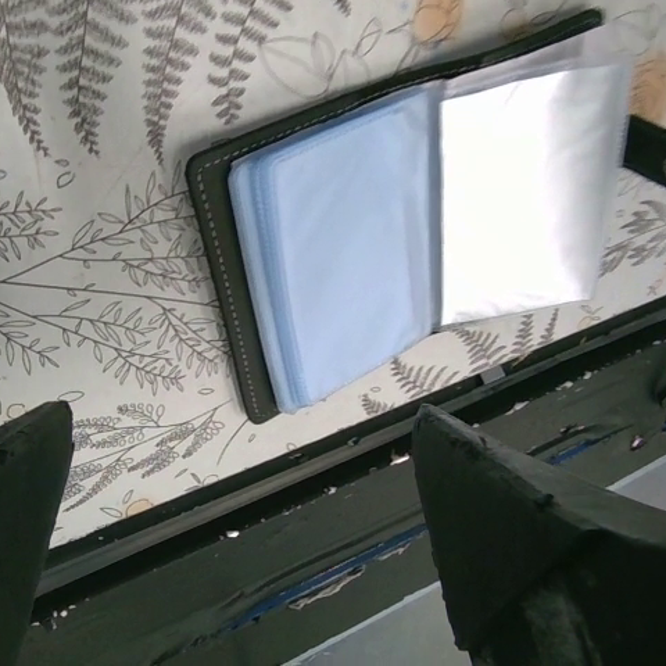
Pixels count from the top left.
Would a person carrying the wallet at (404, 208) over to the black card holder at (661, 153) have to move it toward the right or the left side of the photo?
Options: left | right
right
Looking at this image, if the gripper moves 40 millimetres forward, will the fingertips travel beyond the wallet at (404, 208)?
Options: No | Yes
No
